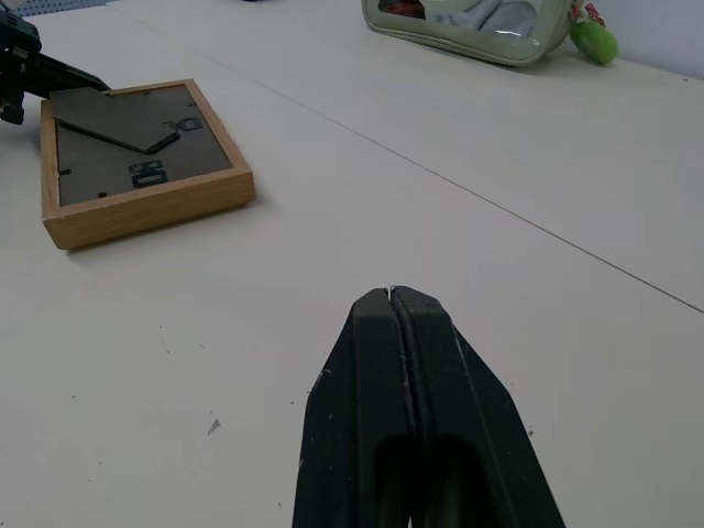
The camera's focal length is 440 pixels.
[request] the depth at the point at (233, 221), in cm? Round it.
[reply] 27 centimetres.
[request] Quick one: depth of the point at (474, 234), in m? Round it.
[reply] 0.27 metres.
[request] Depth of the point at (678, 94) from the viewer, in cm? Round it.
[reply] 45 centimetres.
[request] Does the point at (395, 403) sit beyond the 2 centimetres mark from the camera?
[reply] Yes.
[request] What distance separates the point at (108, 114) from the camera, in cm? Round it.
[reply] 31 centimetres.
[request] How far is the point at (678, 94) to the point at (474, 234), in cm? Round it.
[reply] 36 centimetres.
